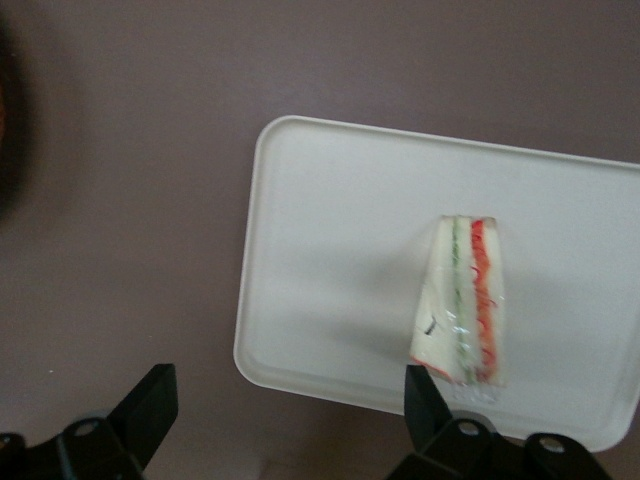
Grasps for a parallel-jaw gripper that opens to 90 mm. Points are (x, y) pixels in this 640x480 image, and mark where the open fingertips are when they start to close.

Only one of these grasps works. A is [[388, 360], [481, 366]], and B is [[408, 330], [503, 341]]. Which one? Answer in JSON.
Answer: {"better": "B", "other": "finger_hits_object"}

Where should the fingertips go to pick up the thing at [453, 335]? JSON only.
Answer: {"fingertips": [[406, 302], [507, 301]]}

